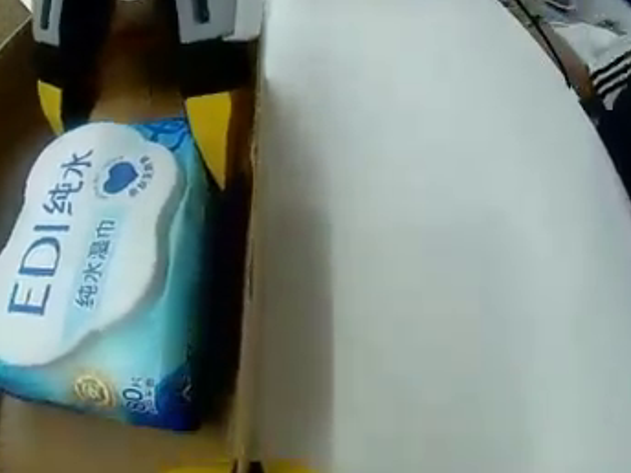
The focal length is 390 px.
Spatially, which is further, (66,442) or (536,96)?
(536,96)

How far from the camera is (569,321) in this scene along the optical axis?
0.177 metres

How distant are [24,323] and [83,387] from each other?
3.0cm

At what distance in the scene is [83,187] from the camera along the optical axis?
0.129 metres

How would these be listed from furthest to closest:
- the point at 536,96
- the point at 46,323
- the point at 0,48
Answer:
the point at 536,96, the point at 0,48, the point at 46,323

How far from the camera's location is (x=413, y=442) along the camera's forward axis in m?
0.143

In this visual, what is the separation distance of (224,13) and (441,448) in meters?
0.188

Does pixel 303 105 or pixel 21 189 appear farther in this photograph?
pixel 303 105

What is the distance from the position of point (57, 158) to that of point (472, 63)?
0.319 meters

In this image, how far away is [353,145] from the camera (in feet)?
0.753

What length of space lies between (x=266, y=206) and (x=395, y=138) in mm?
95

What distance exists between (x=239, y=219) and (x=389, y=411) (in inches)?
4.26

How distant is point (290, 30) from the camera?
1.009ft

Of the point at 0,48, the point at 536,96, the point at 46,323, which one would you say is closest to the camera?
the point at 46,323

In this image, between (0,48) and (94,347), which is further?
(0,48)

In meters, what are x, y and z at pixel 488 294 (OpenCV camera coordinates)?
(0.089, 0.026, 0.182)

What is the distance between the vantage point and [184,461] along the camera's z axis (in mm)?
135

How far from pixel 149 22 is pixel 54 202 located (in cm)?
15.1

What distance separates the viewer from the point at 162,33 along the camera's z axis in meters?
0.215

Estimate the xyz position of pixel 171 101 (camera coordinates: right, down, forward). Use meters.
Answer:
(-0.094, -0.096, 0.243)

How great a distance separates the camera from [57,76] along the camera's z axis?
0.146m

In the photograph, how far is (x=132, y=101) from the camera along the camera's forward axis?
24.4 cm

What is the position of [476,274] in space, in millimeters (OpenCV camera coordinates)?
(83, 17, 188)
